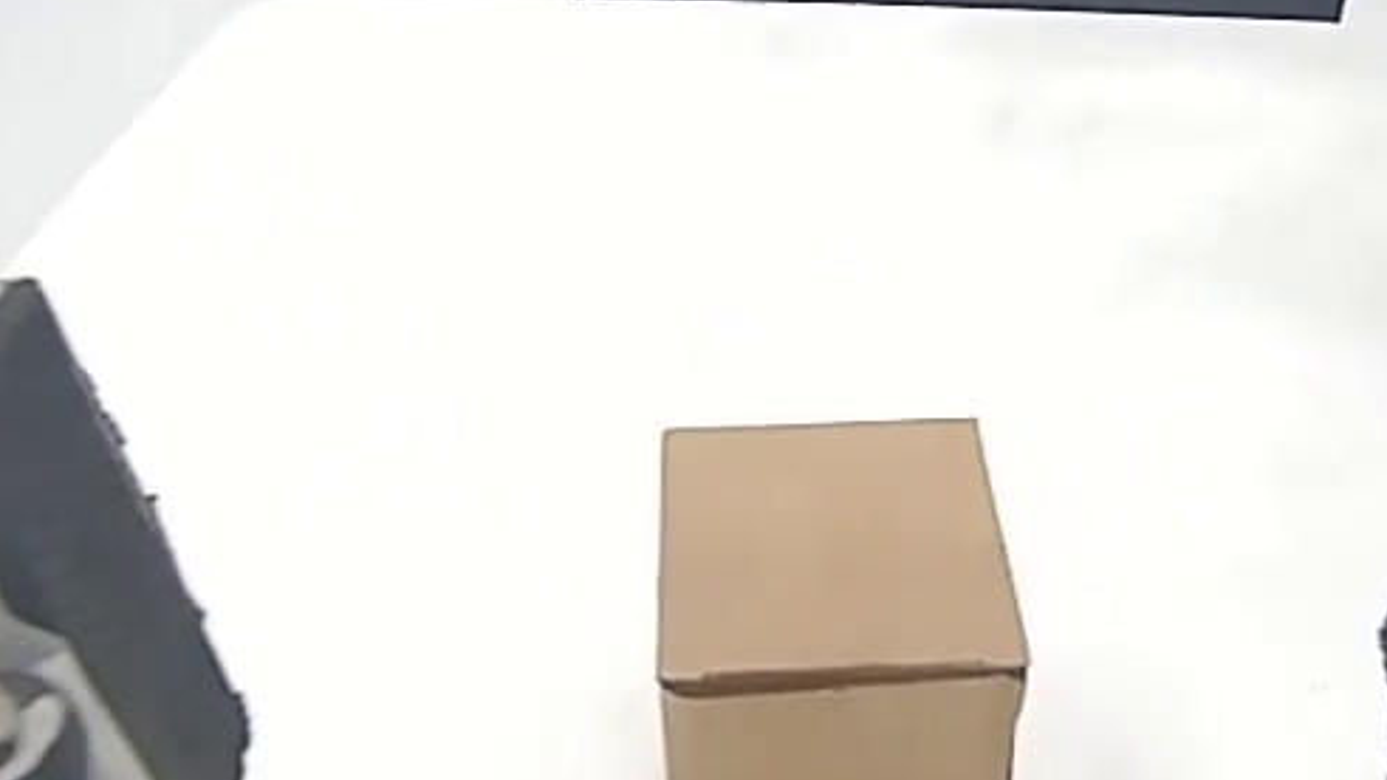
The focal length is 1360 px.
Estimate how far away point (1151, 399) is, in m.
0.473
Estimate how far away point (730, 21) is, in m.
0.698
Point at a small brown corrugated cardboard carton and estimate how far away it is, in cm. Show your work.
Pixel: (843, 634)
Endpoints: (658, 659), (1022, 643)
Span in the image = √((1022 - 658)² + (659 - 643)²) = 364 px
Real span ≈ 7.8 cm
Depth = focal length · real span / span in the image = 1360 · 7.8 / 364 = 29.1 cm
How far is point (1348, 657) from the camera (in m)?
0.384
